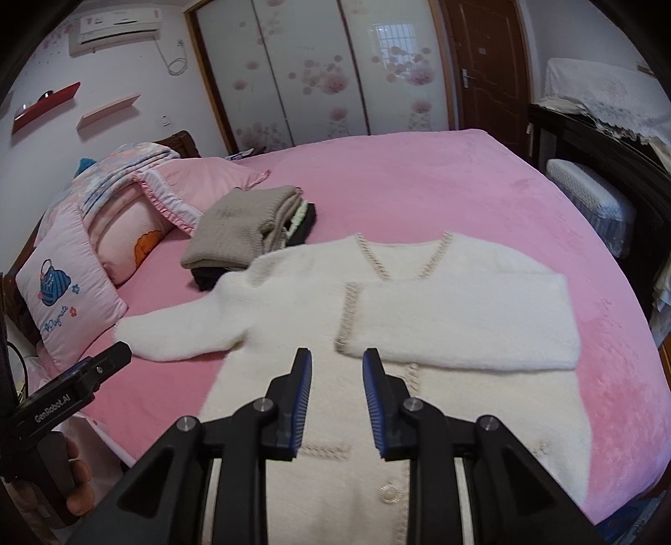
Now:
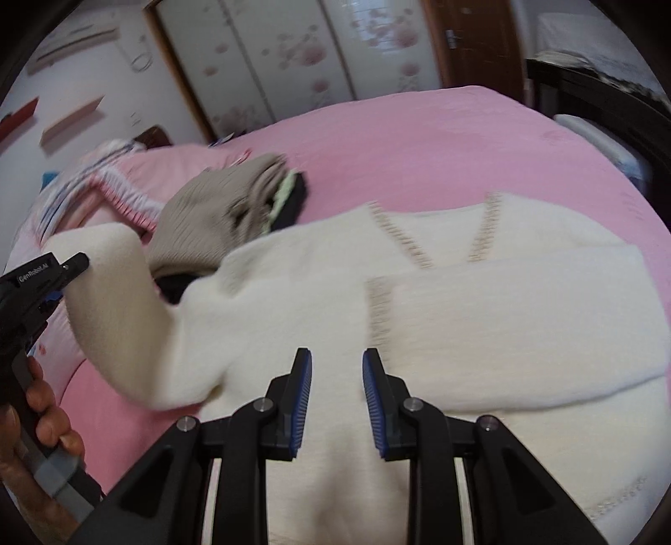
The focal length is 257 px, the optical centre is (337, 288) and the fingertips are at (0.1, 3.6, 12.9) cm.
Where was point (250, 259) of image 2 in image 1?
[271, 263]
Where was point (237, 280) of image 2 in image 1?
[261, 276]
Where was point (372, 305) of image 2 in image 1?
[346, 298]
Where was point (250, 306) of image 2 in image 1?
[267, 293]
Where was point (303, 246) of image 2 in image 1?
[308, 258]
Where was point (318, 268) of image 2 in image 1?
[316, 273]
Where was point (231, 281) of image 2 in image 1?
[257, 276]
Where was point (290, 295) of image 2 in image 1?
[296, 288]
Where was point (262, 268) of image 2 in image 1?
[278, 270]
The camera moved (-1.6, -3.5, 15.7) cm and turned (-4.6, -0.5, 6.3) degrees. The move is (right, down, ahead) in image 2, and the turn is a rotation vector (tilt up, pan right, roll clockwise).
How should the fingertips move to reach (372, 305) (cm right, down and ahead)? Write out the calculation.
In image 1: (346, 298)
Lens distortion: small
With the camera's turn undone = (346, 298) rotated by (4.6, 0.5, -6.3) degrees = (348, 276)
Disparity in y = 276 − 305 = -29 px
Pixels from centre = 276 − 288 = -12 px
Depth = (focal length × move down − pixels from centre × move ahead) ÷ disparity = (257 × (-3.5) − (-12) × 15.7) ÷ (-29) = (-899.5 − (-188.4)) ÷ (-29) = -711.1 ÷ (-29) = 24.5 cm
Right of the camera = (x − centre x) × depth ÷ focal length = (372 − 337) × 24.5 ÷ 257 = 3.3 cm
Down from the camera = (y − centre y) × depth ÷ focal length = (305 − 288) × 24.5 ÷ 257 = 1.6 cm
From the fingertips = (right, down, depth) − fingertips = (3.3, 1.6, 24.5) − (0.1, 3.6, 12.9) = (3.2, -2.0, 11.6) cm
Is that point where the fingertips would close? no
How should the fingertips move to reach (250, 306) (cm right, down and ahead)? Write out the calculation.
In image 1: (267, 293)
Lens distortion: small
With the camera's turn undone = (267, 293) rotated by (4.6, 0.5, -6.3) degrees = (269, 280)
Disparity in y = 280 − 306 = -26 px
Pixels from centre = 280 − 288 = -8 px
Depth = (focal length × move down − pixels from centre × move ahead) ÷ disparity = (257 × (-3.5) − (-8) × 15.7) ÷ (-26) = (-899.5 − (-125.6)) ÷ (-26) = -773.9 ÷ (-26) = 29.8 cm
Right of the camera ≈ -10.6 cm
Down from the camera ≈ 2.1 cm
From the fingertips = (right, down, depth) − fingertips = (-10.6, 2.1, 29.8) − (0.1, 3.6, 12.9) = (-10.7, -1.5, 16.9) cm
Is that point where the fingertips would close? no
